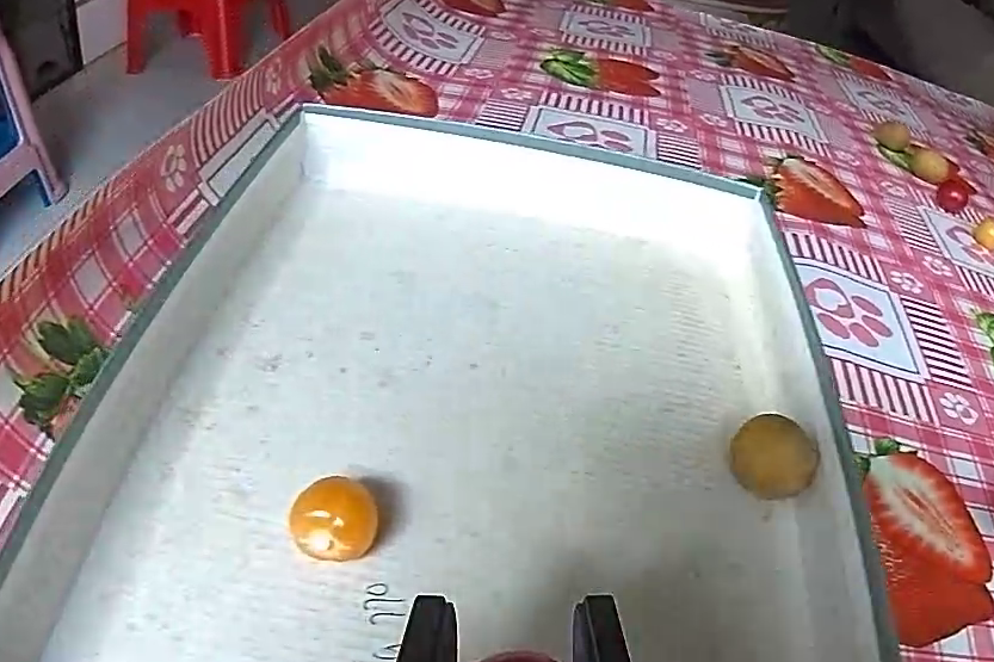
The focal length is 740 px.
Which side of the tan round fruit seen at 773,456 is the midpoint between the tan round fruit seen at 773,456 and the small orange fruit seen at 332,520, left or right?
left
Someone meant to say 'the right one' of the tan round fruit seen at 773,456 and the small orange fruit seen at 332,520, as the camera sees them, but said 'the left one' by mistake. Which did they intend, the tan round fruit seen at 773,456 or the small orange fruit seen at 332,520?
the tan round fruit
